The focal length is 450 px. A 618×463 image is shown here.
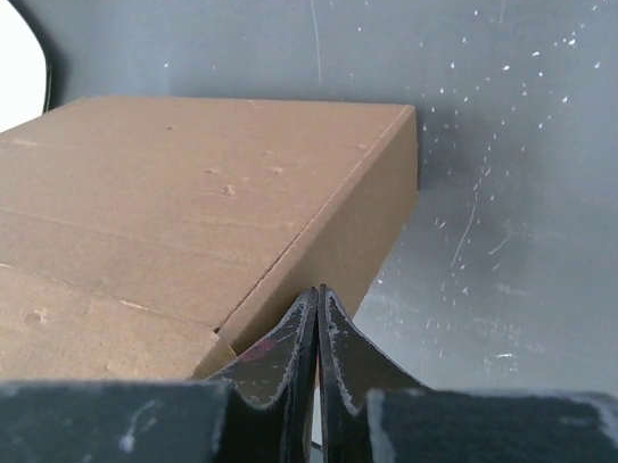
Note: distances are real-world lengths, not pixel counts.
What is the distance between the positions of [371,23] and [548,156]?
0.141 meters

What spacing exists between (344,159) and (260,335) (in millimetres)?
99

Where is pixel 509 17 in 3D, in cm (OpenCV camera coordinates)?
(11.1, -11.8, 24.1)

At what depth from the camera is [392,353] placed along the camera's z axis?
0.966ft

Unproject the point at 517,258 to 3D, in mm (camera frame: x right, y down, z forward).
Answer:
(117, 15, 245)

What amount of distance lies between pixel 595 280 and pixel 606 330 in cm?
2.6

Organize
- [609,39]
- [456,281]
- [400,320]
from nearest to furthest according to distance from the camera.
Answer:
[609,39]
[456,281]
[400,320]

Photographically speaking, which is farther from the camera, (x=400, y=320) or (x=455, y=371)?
(x=400, y=320)

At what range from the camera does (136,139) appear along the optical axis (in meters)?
0.248

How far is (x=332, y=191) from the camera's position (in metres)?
0.175

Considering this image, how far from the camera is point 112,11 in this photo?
45.6cm

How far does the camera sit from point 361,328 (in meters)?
0.307

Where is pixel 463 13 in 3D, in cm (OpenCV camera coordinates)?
(9.0, -12.7, 25.5)

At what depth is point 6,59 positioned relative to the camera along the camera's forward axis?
1.842 feet

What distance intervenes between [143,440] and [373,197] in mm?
180

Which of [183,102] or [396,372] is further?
[183,102]

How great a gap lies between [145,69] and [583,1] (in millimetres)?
364

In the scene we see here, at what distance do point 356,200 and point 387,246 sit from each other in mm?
58

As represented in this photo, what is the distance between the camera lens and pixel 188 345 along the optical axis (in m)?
0.114

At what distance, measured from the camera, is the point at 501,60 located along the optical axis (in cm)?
24.5

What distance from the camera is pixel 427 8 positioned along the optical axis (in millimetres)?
268

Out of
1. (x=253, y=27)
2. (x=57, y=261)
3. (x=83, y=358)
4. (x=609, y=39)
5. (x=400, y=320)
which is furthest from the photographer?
(x=253, y=27)

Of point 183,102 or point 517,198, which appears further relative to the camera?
point 183,102
